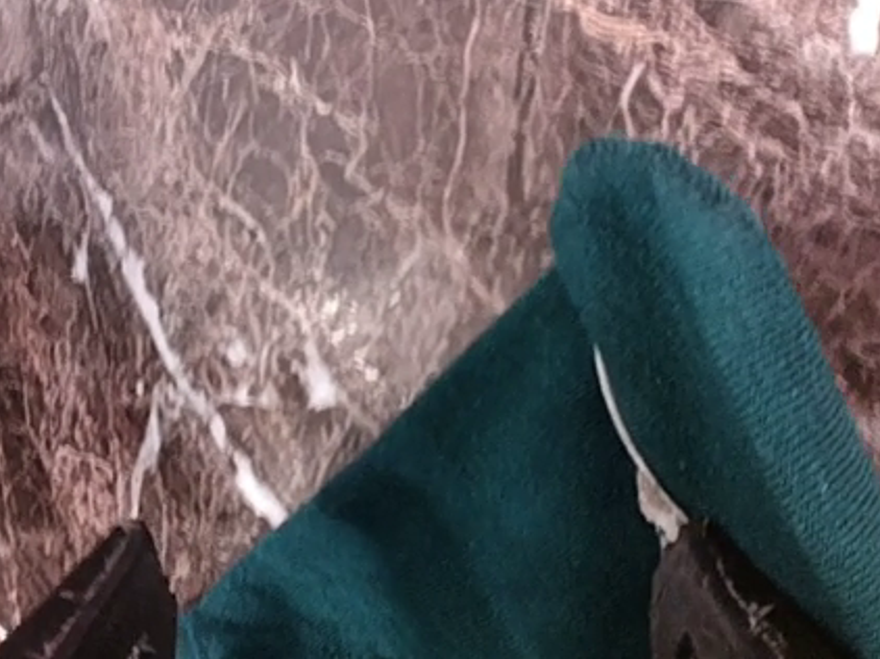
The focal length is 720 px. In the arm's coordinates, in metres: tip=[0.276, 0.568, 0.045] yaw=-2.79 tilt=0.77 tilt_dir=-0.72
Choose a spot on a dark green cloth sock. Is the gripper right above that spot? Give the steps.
Dark green cloth sock: at (426, 649)
Going straight down, the gripper lands at: (484, 532)
Offset right in the picture ≈ -0.009 m
Offset up in the picture ≈ -0.020 m
Picture right, in the arm's axes = (cos(yaw), sin(yaw)) = (cos(-2.79), sin(-2.79)) = (-0.939, -0.344)
Picture up, in the arm's axes = (-sin(yaw), cos(yaw)) = (0.344, -0.939)
Move = offset right * picture right + offset up * picture up = -0.009 * (-0.939, -0.344) + (-0.020) * (0.344, -0.939) = (0.002, 0.022) m
Target = tip + move = (0.276, 0.568) + (0.002, 0.022) = (0.278, 0.590) m
Distance to move = sqrt(0.002^2 + 0.022^2) = 0.022 m
Lined up (within 0.02 m)? 0.022 >= 0.02, so no
